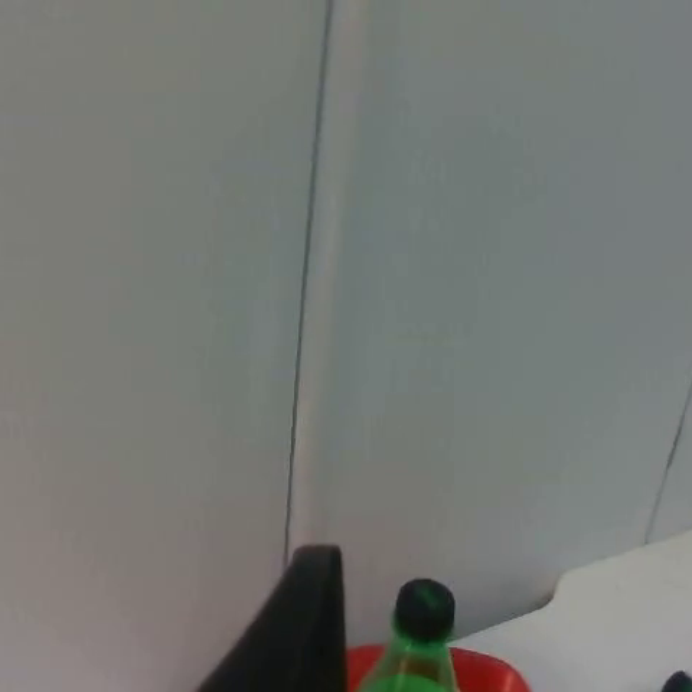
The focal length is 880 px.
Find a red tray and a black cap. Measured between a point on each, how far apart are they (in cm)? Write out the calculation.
Red tray: at (479, 671), depth ≈ 69.6 cm
Black cap: at (424, 611), depth ≈ 43.5 cm
Gap across the image ≈ 13.3 cm
Depth gap = 69.6 - 43.5 = 26.1 cm
Distance = sqrt(gap across the image^2 + depth gap^2) = sqrt(13.3^2 + 26.1^2) = 29.3 cm
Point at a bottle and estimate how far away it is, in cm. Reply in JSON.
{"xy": [414, 663], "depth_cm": 44.3}
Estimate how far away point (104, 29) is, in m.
0.41
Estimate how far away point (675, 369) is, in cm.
76.4
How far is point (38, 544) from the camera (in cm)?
52.5
